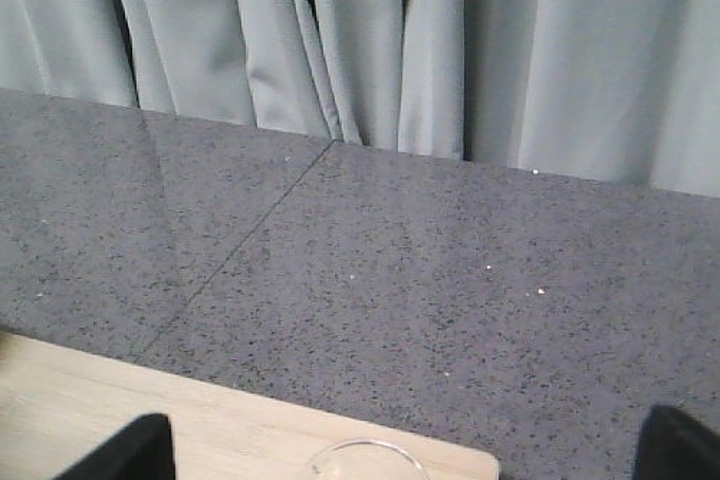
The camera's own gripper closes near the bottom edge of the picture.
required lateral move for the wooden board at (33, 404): Left
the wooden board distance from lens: 358 mm
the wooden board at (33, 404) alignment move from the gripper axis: Left by 190 mm, down by 119 mm
